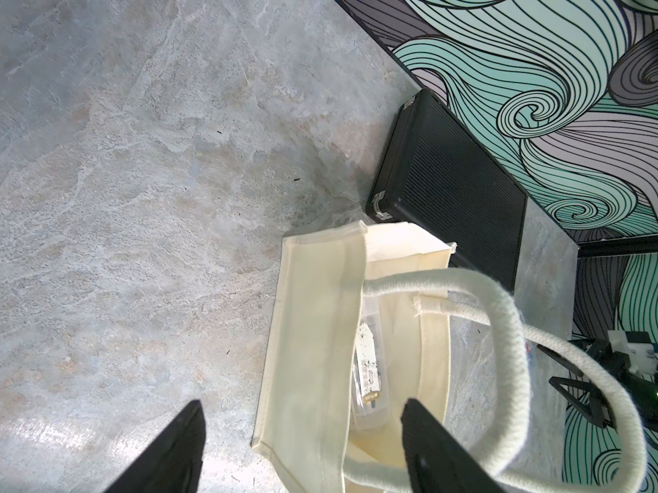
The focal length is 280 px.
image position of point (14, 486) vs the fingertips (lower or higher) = lower
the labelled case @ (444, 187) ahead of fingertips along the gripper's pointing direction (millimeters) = 364
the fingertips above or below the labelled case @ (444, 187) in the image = below
